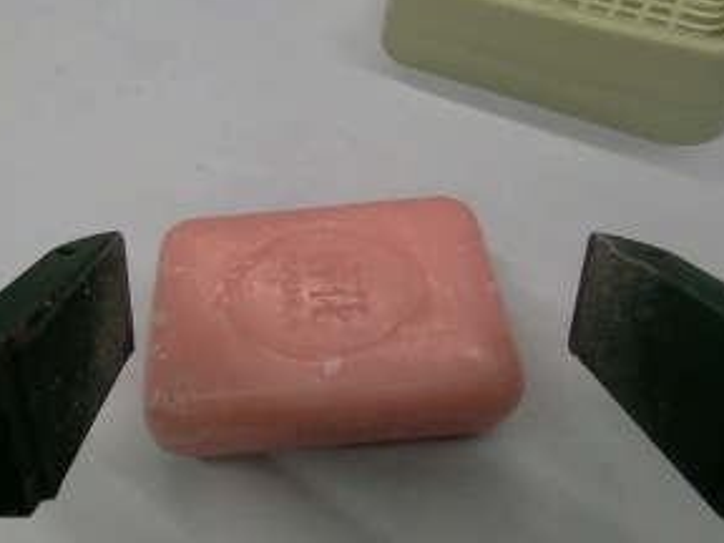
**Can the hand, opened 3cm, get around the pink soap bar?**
No

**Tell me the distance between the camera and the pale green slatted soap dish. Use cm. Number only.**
16.0

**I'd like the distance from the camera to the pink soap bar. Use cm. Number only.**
11.3

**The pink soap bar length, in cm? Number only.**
7.6

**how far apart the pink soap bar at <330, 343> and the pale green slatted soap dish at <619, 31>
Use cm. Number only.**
12.9

